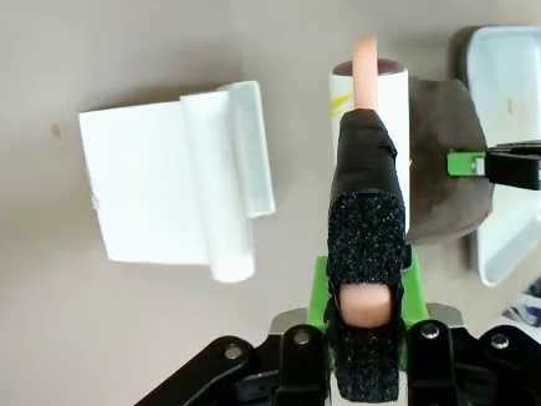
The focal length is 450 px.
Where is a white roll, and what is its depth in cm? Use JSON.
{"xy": [205, 111], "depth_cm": 23.0}
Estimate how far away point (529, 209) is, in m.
0.725
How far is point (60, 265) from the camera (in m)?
0.260
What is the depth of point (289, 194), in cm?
38.7
